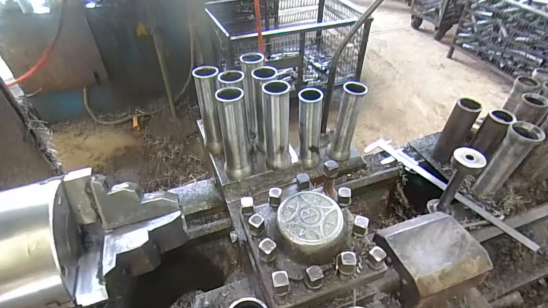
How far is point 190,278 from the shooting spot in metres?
0.79

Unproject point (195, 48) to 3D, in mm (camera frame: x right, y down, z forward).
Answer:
(-532, -713, 2131)

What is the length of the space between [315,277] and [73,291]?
0.986 ft

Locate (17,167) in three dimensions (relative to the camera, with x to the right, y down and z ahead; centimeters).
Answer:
(-56.1, 3.0, 69.1)

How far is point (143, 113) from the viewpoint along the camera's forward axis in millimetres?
2287

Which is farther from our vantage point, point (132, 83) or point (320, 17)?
point (320, 17)

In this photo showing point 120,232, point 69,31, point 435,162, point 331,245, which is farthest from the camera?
point 69,31

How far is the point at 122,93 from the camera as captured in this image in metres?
2.25

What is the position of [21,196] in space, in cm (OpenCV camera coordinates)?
(-32.2, 5.4, 40.3)

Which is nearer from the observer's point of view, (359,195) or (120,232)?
(120,232)

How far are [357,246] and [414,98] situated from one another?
7.306ft

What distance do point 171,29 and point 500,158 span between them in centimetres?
191.4

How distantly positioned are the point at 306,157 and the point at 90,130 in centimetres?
198.2

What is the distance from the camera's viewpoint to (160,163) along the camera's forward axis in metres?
1.91

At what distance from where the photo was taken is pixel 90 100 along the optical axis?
2.22 metres

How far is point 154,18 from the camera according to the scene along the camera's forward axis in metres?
1.93

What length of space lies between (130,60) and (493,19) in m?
2.58

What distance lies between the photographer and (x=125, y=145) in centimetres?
211.2

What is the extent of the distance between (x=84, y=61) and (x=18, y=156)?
164.7 centimetres

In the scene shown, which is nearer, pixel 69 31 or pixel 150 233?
pixel 150 233

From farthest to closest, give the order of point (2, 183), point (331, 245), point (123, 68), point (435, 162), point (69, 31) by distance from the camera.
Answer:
point (123, 68)
point (69, 31)
point (435, 162)
point (2, 183)
point (331, 245)

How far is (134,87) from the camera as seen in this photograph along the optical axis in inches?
88.17

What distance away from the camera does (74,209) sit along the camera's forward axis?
451 mm
